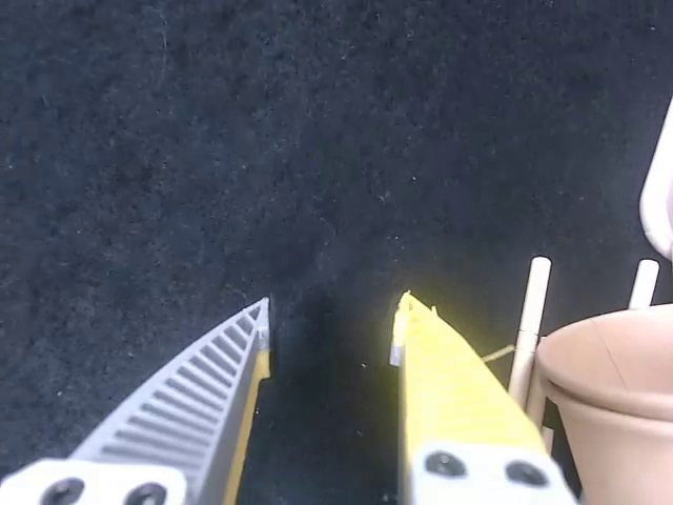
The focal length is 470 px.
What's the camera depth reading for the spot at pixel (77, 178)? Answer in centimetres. 15.2 cm.
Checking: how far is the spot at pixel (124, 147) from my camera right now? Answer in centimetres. 15.4 cm.
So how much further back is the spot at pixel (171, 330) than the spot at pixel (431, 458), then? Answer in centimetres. 7.1 cm.
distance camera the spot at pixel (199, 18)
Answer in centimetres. 16.0 cm.
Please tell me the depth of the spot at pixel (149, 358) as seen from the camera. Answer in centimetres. 14.9 cm.
